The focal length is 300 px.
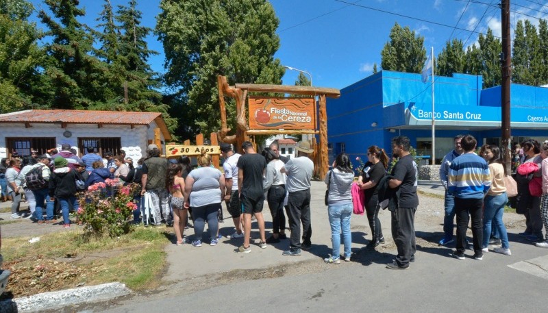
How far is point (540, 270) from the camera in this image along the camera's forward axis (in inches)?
161

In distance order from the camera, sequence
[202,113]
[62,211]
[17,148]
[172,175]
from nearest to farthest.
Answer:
1. [172,175]
2. [62,211]
3. [17,148]
4. [202,113]

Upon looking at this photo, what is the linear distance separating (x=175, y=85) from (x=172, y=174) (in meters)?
25.0

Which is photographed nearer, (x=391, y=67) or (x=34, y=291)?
(x=34, y=291)

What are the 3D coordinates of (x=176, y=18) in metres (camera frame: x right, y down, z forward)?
(-7.41, -10.46, 22.84)

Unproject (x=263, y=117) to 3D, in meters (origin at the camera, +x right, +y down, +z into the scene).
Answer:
(-0.32, -1.17, 9.02)

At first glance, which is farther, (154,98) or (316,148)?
(154,98)

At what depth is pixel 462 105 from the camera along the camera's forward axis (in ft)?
55.8

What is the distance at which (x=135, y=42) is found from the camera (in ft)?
94.5

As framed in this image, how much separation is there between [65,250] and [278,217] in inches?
148

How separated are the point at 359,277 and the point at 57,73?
83.0 feet

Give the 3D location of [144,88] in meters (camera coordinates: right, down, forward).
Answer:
(-11.49, -6.06, 26.62)

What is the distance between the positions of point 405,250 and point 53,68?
86.5ft

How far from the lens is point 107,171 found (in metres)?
7.22

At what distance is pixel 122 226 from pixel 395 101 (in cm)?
1723

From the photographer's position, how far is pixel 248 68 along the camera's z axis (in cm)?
2112

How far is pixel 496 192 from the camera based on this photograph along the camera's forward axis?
476 cm

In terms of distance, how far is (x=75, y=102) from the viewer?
23219mm

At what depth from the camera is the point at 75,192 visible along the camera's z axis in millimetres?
7102

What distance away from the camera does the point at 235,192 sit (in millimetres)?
5805

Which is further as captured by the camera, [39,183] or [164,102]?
[164,102]

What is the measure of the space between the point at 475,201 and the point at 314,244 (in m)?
2.60

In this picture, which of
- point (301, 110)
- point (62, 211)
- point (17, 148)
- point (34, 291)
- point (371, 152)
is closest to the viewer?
point (34, 291)
